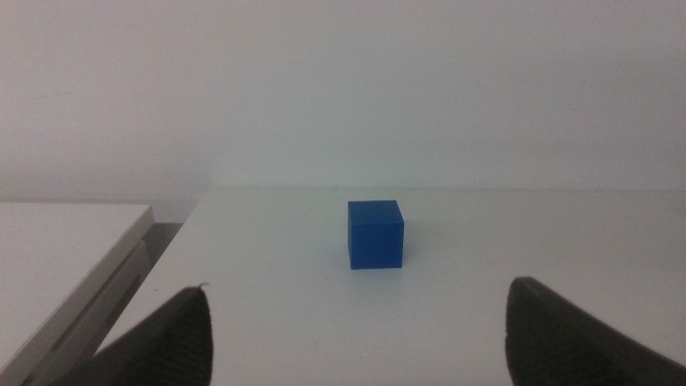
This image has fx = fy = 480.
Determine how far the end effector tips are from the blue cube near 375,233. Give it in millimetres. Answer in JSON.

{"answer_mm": 325}

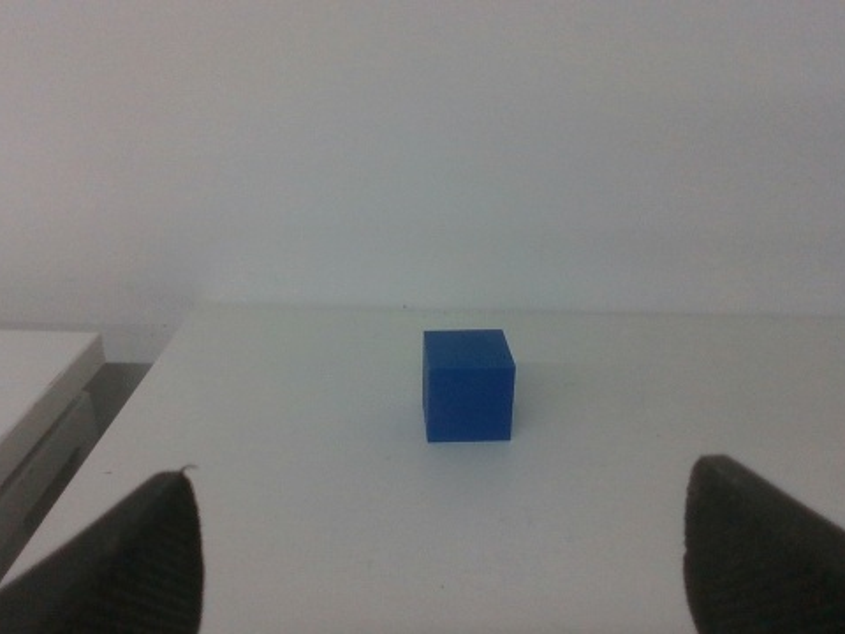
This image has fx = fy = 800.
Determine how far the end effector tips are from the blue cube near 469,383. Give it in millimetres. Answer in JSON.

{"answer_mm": 325}

